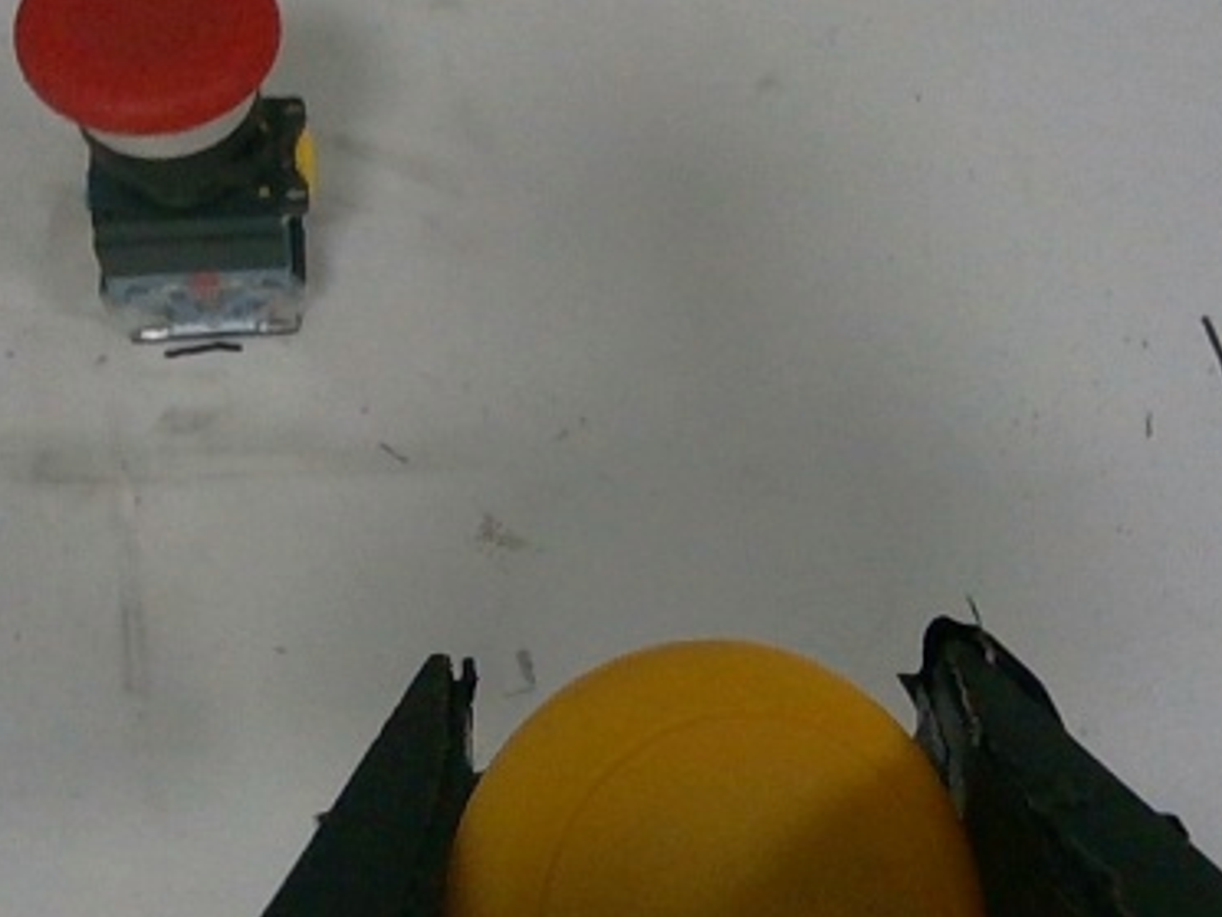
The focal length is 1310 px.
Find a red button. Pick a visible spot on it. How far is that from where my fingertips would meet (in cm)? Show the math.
Where the fingertips would meet: at (640, 674), depth ≈ 10.0 cm
Red button: at (146, 21), depth ≈ 19.0 cm
Ahead = object depth − fingertip depth = 19.0 − 10.0 = 9.0 cm
Right of the fingertips ≈ -6.5 cm
Down from the fingertips ≈ -7.5 cm
Total distance = √(ahead² + right² + down²) = √(9.0² + (-6.5)² + (-7.5)²) = 13.4 cm
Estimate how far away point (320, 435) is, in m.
0.243
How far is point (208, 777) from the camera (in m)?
0.215
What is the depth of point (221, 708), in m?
0.220
